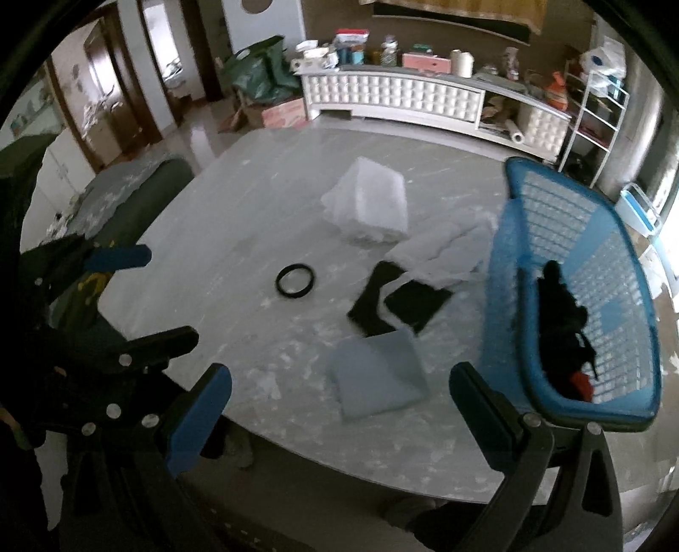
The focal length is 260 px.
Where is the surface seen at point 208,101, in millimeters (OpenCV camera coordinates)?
(-1744, -2457, 2410)

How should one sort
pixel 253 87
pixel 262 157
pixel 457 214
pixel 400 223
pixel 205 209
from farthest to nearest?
pixel 253 87
pixel 262 157
pixel 205 209
pixel 457 214
pixel 400 223

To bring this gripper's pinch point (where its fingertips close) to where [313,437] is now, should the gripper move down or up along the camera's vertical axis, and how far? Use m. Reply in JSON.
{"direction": "down", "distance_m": 0.095}

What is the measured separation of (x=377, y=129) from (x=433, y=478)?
5.330 feet

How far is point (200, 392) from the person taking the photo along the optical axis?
7.8 centimetres

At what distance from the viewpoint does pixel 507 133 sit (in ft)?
3.82

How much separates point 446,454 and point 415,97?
5.435 feet

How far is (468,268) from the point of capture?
264 mm

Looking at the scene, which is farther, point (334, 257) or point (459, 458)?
point (334, 257)

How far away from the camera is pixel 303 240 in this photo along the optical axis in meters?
0.33

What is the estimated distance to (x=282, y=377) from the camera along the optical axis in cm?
23.6

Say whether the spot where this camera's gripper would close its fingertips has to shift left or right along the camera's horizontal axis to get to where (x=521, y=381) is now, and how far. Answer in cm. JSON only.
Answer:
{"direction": "right", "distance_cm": 9.6}

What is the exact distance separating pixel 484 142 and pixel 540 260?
1.48m

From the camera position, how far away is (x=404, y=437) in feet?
0.64

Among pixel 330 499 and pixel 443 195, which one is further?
pixel 330 499

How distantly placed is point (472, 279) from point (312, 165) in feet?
1.09

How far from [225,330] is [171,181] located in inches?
24.62

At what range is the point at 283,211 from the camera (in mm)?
364

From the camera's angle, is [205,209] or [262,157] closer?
[205,209]

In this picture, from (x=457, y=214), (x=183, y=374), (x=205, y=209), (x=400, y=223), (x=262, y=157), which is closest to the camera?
(x=183, y=374)

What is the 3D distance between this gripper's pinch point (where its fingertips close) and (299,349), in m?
0.13

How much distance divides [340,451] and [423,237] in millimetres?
244

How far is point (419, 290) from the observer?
0.26m

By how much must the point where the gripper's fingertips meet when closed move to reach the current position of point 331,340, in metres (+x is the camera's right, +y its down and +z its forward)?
(-0.011, 0.014, 0.124)

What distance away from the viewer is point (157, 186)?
0.58 metres

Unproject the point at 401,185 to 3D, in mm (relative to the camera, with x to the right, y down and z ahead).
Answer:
(83, -143, 331)

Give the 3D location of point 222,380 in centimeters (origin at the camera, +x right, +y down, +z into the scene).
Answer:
(-4.9, 3.8, 9.5)
